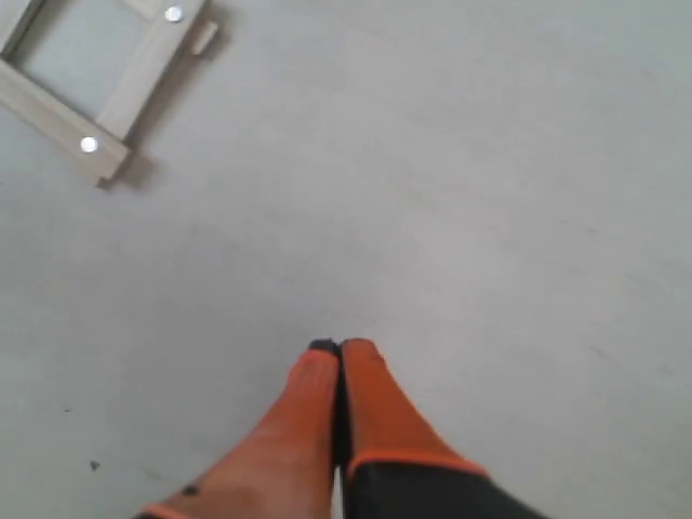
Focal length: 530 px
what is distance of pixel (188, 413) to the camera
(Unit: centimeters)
approx. 27.3 centimeters
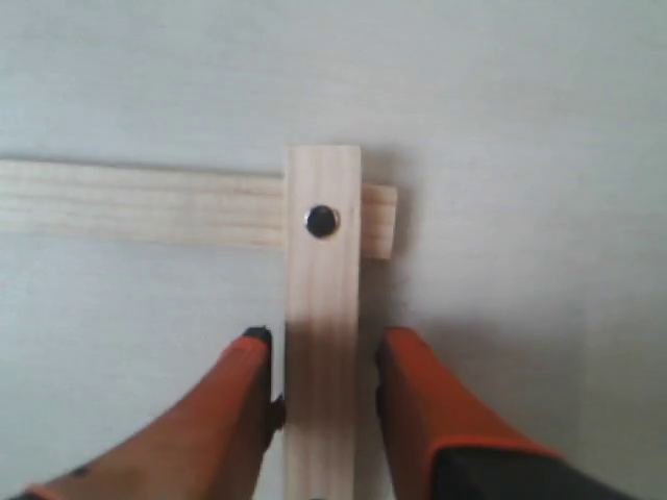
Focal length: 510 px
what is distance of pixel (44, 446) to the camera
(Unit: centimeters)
approx. 14.0 centimeters
